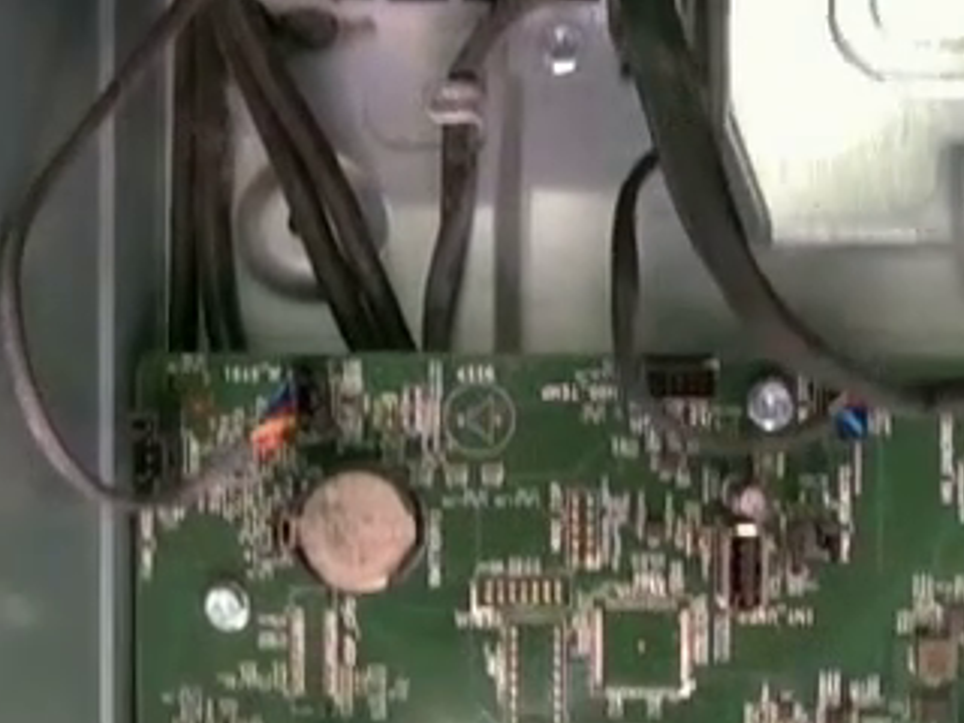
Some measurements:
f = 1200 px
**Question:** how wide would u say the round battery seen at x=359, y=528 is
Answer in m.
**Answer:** 0.021 m.

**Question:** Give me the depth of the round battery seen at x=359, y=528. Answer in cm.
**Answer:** 20.3 cm.

